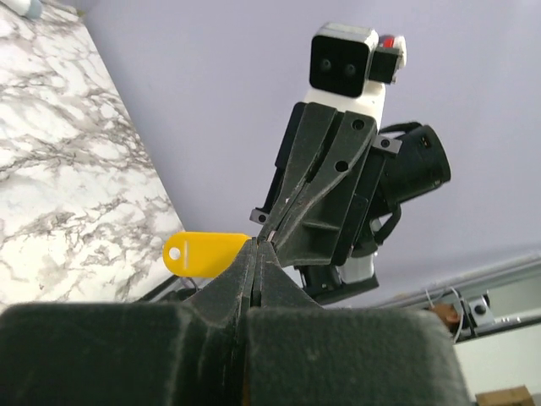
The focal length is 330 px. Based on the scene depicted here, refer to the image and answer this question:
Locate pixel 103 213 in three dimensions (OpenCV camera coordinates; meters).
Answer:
(-0.354, 0.014, 0.688)

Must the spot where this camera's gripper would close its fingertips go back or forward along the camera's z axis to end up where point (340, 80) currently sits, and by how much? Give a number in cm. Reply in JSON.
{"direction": "forward", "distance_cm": 9.1}

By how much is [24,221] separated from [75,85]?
14.87 inches

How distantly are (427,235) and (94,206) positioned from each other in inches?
29.30

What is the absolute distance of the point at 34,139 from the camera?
0.610 metres

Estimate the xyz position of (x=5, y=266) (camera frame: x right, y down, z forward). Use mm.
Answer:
(-401, 88, 491)

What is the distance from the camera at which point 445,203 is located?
0.754 meters

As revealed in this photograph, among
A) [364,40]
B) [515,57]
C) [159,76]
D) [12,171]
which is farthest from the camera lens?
[159,76]

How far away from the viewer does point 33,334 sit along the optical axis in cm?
3.2

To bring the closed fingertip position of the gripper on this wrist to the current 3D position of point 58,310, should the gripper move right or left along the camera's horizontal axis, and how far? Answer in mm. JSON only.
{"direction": "left", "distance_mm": 16}

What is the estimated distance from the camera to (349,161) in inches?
8.05

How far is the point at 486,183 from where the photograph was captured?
720 mm

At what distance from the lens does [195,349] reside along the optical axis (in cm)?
4.5

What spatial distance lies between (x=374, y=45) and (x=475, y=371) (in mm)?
3134

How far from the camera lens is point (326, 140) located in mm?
218

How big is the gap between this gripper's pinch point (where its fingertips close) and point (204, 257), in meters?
0.031

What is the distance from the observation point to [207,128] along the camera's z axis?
88.4cm

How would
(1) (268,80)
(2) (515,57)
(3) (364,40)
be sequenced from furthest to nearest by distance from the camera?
(1) (268,80) > (2) (515,57) > (3) (364,40)

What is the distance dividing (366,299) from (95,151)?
2.449 feet

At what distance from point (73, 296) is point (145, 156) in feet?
1.419

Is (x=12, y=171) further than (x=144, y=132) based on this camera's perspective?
No

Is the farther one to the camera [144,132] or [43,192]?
[144,132]

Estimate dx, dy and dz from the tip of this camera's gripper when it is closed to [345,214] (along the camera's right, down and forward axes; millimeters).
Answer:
(55, -14, 72)

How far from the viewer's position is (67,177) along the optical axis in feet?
2.113

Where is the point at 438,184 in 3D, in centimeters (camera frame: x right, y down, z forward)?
(15.4, -2.1, 30.6)

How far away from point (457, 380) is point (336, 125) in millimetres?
207

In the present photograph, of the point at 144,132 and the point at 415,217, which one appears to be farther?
the point at 144,132
